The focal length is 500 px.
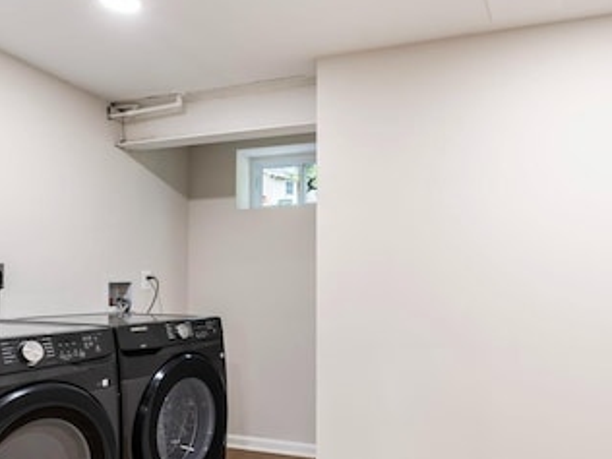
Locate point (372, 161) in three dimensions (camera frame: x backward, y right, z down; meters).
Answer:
(-2.38, 0.32, -0.30)

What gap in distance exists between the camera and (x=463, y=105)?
2.24 metres

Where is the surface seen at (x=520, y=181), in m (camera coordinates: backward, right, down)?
(-2.11, 0.91, -0.19)

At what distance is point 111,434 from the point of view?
173 cm

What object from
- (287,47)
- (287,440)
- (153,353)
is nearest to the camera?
(153,353)

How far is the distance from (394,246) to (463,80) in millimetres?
784

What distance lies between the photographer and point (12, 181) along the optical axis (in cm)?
254

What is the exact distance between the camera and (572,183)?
2026 mm

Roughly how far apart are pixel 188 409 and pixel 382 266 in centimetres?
112

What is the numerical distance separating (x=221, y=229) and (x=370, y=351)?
71.5 inches

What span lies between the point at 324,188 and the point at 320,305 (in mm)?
560

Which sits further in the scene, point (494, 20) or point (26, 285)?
point (26, 285)

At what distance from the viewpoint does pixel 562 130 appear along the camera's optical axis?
2.07 m

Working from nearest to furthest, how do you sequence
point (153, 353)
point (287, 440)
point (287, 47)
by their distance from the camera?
point (153, 353)
point (287, 47)
point (287, 440)

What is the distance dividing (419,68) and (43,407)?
2.00 meters

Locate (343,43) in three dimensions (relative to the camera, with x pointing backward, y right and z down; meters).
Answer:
(-2.39, 0.18, -0.82)

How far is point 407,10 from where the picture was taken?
2107 millimetres

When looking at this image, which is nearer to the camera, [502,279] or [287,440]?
[502,279]

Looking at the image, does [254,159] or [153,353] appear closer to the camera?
[153,353]

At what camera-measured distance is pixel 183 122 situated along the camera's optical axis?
3.06 m

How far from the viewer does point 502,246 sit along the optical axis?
6.89 feet

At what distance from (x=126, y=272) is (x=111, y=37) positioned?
138 cm

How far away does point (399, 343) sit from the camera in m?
2.22
